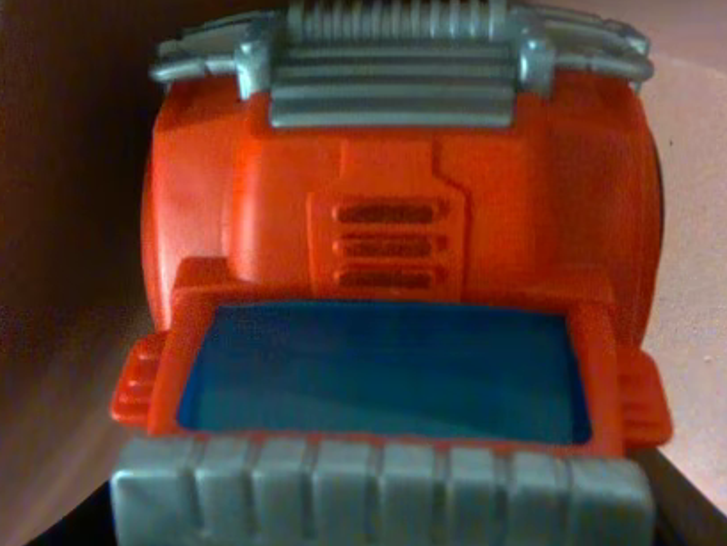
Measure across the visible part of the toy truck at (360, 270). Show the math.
Physical span ≈ 6.3 cm
Edges: (144, 270), (655, 270)
Span in the image = 655 - 144 = 511 px
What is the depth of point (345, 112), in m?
0.062
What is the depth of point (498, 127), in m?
0.063
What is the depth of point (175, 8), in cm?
8.2
